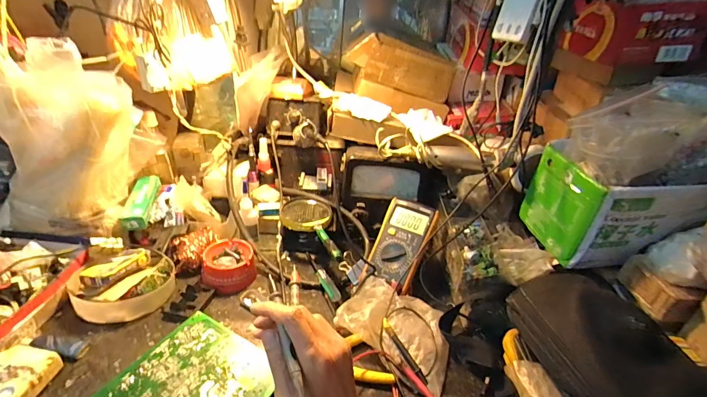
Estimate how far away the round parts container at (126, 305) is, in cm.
55.2
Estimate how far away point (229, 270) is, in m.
0.588
